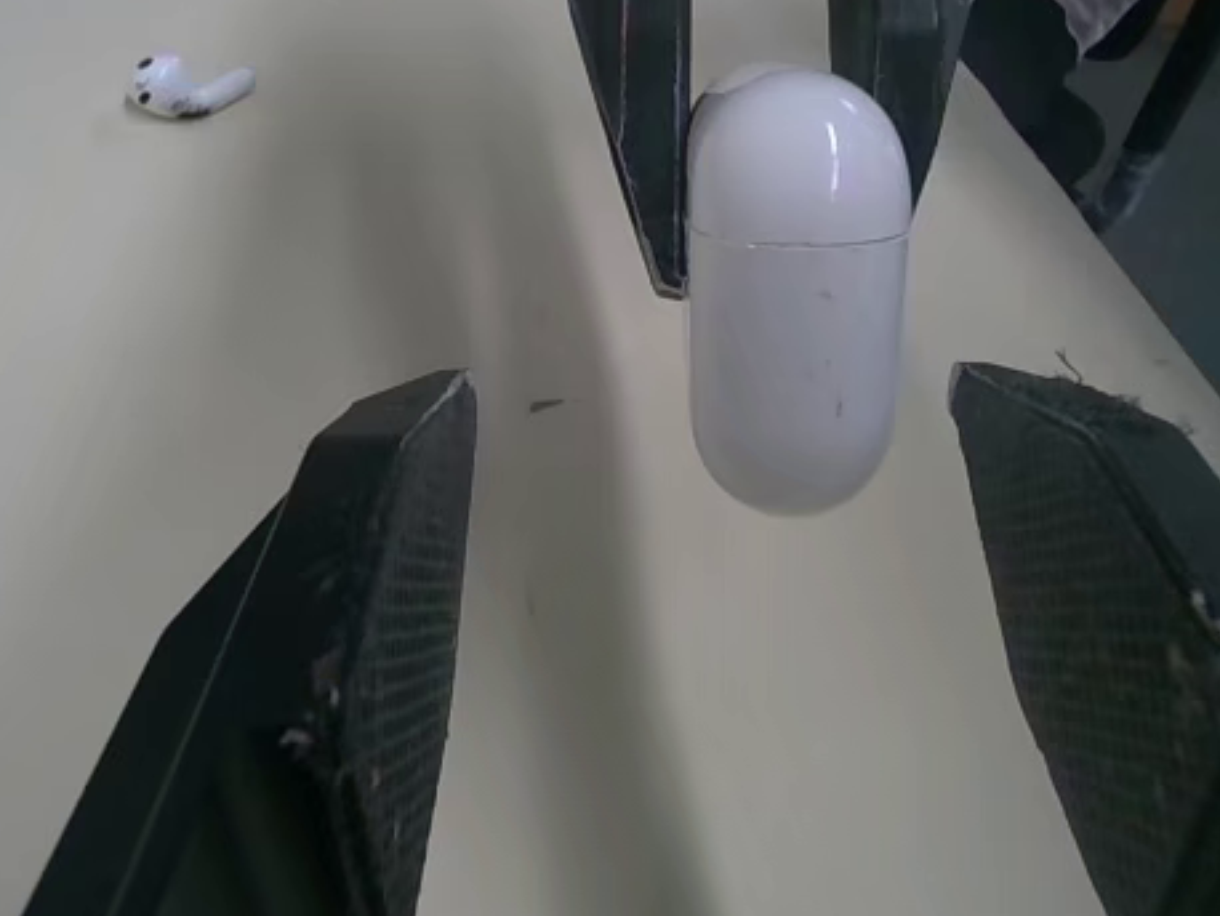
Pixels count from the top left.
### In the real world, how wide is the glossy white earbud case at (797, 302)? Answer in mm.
It's about 20 millimeters across.

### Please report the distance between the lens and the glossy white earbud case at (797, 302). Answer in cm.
9.3 centimeters from the camera.

